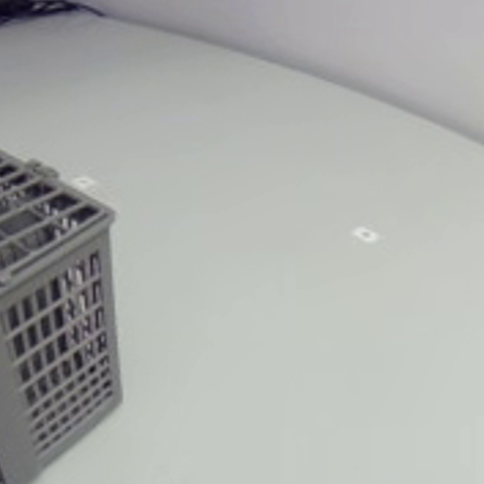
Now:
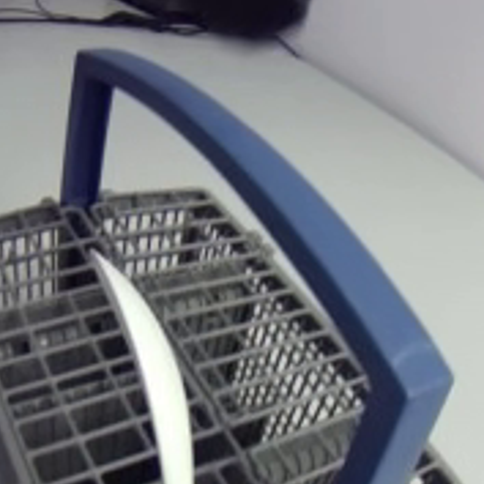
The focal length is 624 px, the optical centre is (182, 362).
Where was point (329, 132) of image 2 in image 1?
[124, 65]
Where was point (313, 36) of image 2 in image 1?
out of view
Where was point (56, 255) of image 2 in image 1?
out of view
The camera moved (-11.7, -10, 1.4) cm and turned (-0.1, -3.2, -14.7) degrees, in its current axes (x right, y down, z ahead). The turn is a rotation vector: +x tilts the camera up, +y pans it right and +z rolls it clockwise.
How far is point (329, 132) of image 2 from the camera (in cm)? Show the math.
In image 1: (124, 65)
Lens distortion: too large to triangulate
Estimated depth ≈ 72.0 cm
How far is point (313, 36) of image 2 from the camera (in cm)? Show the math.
In image 1: out of view, so can't triangulate
Estimated depth ≈ 89.1 cm
